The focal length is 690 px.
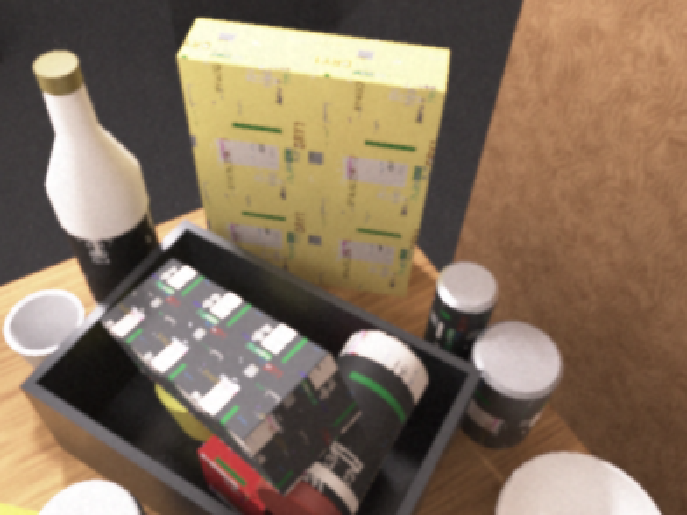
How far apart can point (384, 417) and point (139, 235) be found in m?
0.269

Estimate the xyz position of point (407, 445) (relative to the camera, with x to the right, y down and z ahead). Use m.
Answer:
(0.058, 0.172, 0.634)

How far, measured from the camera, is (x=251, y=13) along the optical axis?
2287 millimetres

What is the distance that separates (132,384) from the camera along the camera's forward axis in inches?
25.96

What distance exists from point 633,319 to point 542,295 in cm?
17.8

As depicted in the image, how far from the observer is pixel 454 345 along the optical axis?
617mm

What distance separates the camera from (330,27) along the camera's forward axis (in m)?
2.513

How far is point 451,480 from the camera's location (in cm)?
61.9

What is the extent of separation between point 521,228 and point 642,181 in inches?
10.41

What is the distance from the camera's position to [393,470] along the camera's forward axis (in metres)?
0.619

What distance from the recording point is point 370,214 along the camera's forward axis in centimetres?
64.2

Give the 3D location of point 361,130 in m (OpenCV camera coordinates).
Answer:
(0.015, -0.105, 0.562)

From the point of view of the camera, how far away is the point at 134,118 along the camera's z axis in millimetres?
2186

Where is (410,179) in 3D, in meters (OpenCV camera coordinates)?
(0.059, -0.068, 0.598)

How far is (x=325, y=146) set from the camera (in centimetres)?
58.3

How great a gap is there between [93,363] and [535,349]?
37.5cm
